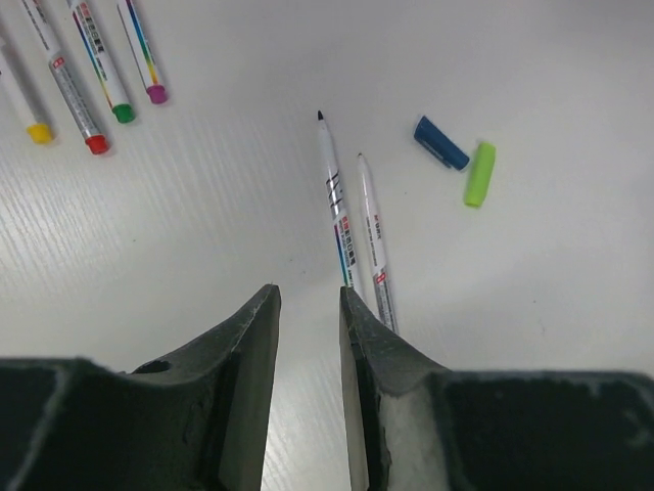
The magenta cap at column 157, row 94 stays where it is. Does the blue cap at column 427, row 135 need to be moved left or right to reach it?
left
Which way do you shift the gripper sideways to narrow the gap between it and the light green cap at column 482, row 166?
right
